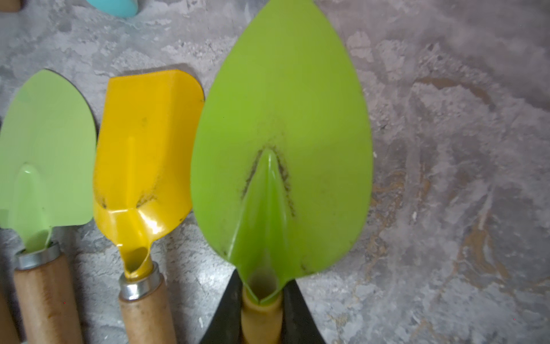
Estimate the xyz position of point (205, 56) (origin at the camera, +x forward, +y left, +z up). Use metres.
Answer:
(0.115, 0.035, 0.063)

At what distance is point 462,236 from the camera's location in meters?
0.10

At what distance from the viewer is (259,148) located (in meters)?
0.07

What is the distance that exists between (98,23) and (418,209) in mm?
219

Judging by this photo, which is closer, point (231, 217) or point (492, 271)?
point (231, 217)

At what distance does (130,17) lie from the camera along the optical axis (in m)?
0.12

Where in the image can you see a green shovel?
(282, 119)

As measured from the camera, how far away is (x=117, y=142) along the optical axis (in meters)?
0.11

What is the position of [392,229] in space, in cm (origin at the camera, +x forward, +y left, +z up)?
(10.7, -7.2, -3.1)

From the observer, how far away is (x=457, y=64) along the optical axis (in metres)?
0.10

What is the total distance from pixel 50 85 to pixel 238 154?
0.15 m

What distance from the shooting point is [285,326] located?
0.228ft

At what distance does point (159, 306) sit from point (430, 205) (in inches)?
6.12

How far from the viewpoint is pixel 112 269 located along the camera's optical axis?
0.13 m

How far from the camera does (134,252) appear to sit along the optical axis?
0.333ft

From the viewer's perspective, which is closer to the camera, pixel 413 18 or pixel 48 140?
pixel 413 18

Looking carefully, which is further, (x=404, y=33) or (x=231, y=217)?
(x=404, y=33)

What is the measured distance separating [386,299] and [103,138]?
18.2cm
